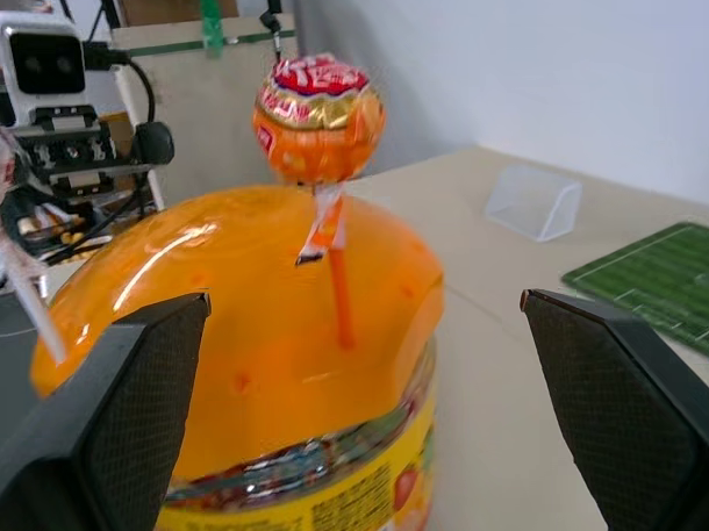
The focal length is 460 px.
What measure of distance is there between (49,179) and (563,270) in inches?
18.52

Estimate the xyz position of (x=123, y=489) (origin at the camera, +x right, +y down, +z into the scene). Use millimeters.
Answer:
(-32, 31, 61)

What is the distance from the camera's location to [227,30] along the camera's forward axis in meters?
0.977

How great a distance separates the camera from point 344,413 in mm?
130

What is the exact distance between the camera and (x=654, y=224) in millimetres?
561

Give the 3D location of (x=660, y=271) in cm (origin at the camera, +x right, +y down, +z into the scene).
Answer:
(31.4, 0.6, 47.0)

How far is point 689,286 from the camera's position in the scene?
0.443m

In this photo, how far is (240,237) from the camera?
151 millimetres

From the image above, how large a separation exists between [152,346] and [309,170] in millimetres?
48

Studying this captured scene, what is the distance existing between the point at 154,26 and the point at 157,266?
94.4 centimetres

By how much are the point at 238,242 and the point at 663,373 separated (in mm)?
119

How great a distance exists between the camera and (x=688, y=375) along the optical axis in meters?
0.065

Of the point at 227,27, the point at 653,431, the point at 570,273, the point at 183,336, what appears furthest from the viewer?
the point at 227,27

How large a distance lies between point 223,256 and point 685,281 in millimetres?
478

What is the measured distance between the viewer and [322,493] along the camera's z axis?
0.140m

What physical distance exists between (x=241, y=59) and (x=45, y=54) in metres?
0.810

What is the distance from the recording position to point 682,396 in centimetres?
6.1

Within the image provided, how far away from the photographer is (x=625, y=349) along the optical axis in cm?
7.0

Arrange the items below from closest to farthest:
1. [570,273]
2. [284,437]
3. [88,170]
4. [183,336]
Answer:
[183,336], [284,437], [88,170], [570,273]

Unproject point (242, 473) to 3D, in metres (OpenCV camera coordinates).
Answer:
(-0.033, 0.061, 0.131)

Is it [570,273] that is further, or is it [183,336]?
[570,273]

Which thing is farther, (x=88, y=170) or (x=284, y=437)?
(x=88, y=170)
